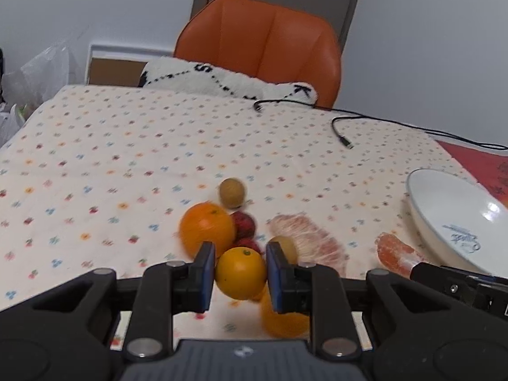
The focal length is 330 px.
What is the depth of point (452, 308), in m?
0.067
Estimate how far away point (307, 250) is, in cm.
25.2
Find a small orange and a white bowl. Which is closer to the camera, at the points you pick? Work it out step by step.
Small orange: at (204, 222), depth ≈ 22.7 cm
White bowl: at (460, 222), depth ≈ 35.6 cm
Depths: 22.7 < 35.6
Answer: small orange
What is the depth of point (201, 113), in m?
0.466
